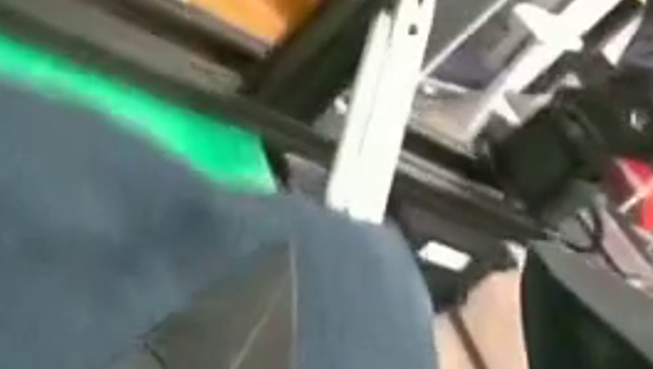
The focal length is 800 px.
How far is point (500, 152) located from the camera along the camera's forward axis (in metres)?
0.58

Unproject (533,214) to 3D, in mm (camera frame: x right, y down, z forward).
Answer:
(146, 20, 571)

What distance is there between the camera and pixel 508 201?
56.9 centimetres

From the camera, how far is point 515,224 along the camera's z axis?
1.831ft

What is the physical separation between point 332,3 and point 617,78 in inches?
9.44

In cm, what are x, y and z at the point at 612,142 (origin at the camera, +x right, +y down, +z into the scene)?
(18.6, -2.8, 52.3)

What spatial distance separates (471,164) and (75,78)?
12.28 inches

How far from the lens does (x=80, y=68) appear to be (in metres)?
0.34

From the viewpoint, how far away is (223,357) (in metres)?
0.07

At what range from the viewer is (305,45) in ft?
1.24

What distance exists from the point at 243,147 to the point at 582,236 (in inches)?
12.16

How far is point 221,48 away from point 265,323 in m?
0.34

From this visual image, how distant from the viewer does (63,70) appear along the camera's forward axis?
33.4cm

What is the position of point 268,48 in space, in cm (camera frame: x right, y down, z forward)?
(-3.0, -7.0, 40.6)

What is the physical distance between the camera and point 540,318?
0.09m

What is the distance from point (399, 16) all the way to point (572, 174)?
25.0 cm

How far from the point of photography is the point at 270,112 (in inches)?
15.40
